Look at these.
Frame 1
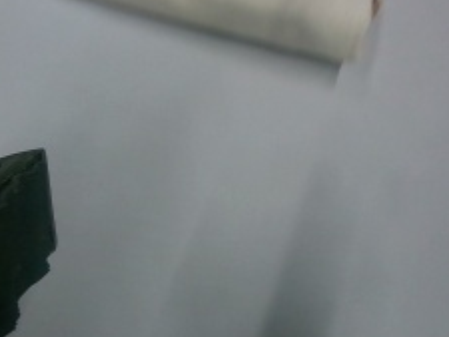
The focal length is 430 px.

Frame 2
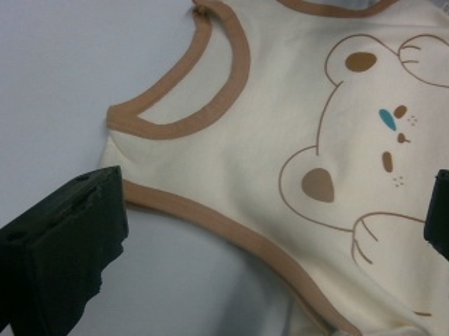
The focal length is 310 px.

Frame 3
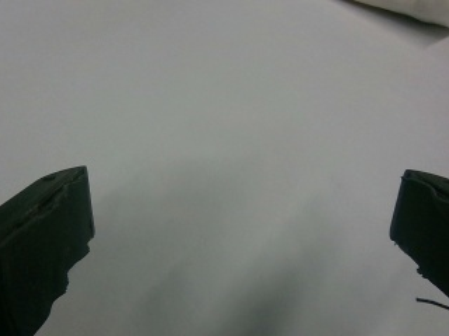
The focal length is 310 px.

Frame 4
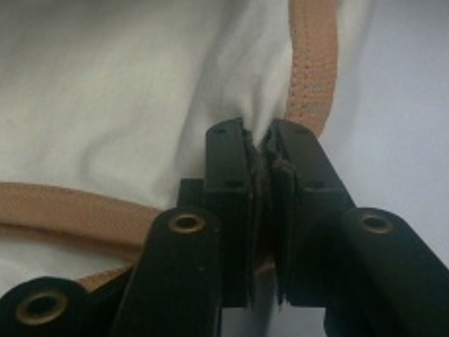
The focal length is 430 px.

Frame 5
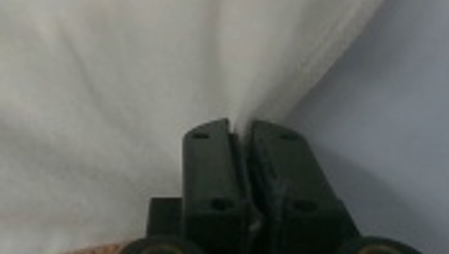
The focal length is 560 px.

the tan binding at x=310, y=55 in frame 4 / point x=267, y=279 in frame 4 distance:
6 centimeters
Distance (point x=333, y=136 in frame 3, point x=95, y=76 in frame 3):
15 centimeters
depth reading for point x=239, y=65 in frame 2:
22 centimeters
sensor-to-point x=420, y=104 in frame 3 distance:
20 centimeters
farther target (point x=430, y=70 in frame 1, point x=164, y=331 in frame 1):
Point x=430, y=70 in frame 1
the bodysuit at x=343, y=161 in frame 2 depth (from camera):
18 centimeters
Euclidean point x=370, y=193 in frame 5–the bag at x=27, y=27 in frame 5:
9 centimeters
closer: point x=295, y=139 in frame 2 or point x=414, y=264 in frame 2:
Point x=414, y=264 in frame 2
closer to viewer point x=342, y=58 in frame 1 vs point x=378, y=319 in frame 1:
Point x=378, y=319 in frame 1
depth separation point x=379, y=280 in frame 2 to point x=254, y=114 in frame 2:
5 centimeters
